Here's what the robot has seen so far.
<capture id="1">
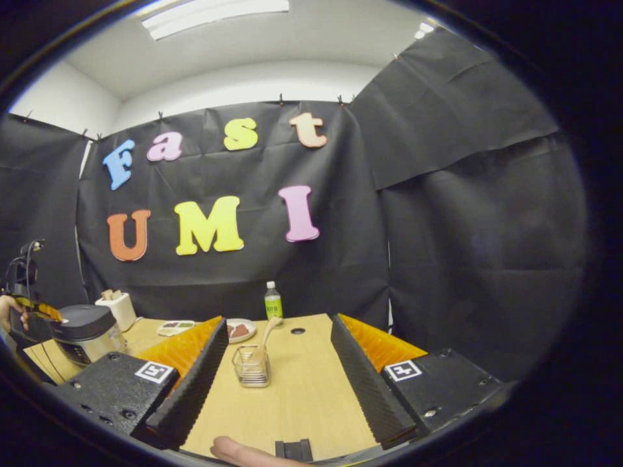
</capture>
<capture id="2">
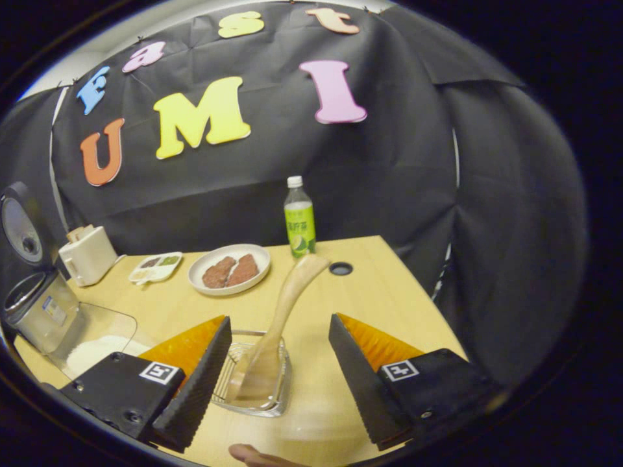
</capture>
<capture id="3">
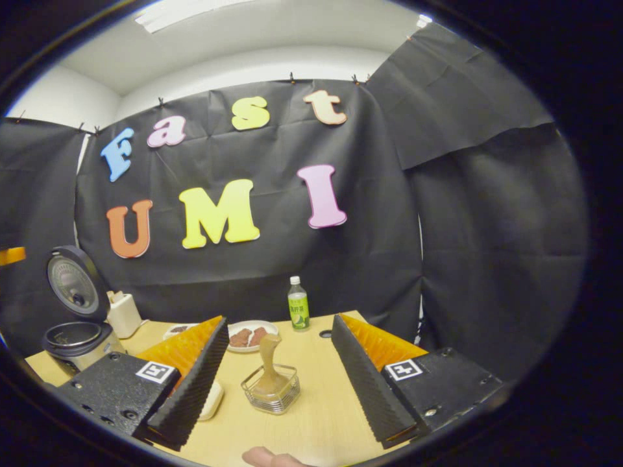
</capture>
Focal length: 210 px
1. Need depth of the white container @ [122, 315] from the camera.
Approx. 476 millimetres
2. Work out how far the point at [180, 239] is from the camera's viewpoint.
Approx. 797 millimetres
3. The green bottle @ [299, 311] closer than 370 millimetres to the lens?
No
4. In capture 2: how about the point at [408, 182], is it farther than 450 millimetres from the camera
Yes
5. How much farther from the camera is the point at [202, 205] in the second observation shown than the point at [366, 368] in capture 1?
539 millimetres
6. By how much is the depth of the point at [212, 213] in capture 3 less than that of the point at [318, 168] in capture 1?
193 millimetres
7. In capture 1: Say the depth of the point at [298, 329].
Approx. 712 millimetres
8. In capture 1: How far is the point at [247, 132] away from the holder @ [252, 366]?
Approx. 1246 millimetres
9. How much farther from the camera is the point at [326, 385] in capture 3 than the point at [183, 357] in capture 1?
264 millimetres
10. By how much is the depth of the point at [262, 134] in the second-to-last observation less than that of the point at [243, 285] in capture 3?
250 millimetres
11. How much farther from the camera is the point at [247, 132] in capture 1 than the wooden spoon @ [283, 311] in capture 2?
873 millimetres
